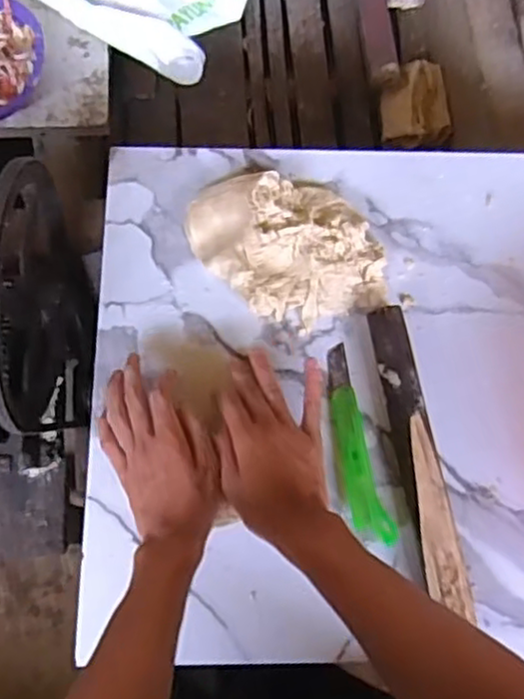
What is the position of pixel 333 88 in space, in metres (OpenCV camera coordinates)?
(0.129, -0.467, 1.230)

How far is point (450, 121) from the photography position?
1.167m

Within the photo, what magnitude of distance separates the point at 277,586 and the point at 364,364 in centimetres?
21.7

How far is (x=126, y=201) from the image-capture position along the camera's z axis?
71.1cm

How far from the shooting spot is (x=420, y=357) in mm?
688

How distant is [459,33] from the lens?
1106mm

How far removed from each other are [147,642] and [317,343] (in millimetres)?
321

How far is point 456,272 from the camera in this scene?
70.7cm

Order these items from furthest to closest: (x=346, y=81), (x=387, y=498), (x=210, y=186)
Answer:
(x=346, y=81) > (x=210, y=186) > (x=387, y=498)

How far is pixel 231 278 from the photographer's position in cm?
67.3

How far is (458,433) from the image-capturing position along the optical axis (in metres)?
0.670

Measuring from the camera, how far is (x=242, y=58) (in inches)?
48.42

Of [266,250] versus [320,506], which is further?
[266,250]

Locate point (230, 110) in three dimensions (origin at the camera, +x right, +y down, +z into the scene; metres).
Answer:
(-0.055, -0.416, 1.199)

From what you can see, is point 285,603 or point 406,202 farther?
point 406,202

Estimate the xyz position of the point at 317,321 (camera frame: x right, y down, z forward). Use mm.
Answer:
(55, -28, 682)

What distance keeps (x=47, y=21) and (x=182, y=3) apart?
0.662 feet

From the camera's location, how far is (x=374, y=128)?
1.196 meters

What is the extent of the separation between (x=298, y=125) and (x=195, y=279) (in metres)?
0.623

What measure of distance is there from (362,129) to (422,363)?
654 mm

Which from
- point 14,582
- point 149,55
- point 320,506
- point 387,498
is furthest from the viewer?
point 14,582

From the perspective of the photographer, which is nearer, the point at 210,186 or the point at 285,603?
the point at 285,603

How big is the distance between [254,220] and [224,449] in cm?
22.4
